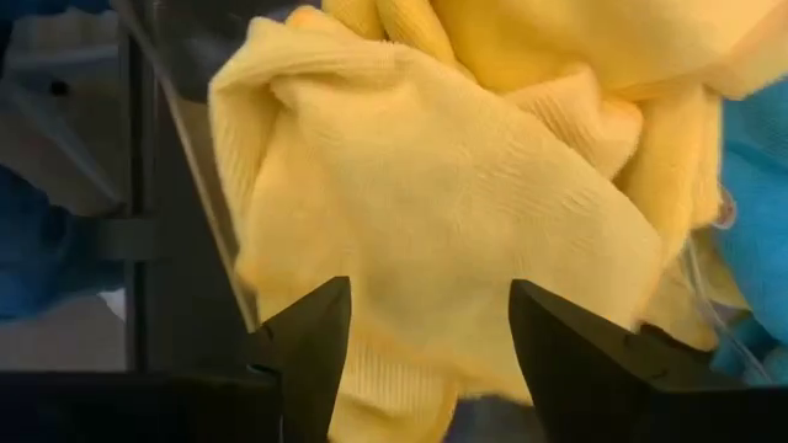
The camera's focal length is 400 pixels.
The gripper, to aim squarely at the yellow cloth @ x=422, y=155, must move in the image up.
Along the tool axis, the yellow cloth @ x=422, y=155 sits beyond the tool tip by 0.016 m.
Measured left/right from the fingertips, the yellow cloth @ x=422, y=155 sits 0.003 m to the left.
